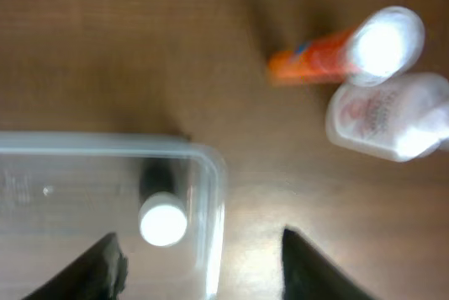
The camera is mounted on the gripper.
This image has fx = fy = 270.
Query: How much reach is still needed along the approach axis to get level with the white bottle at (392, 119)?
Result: 13.2 centimeters or so.
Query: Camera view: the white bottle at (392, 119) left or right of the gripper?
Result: It's right for the white bottle at (392, 119).
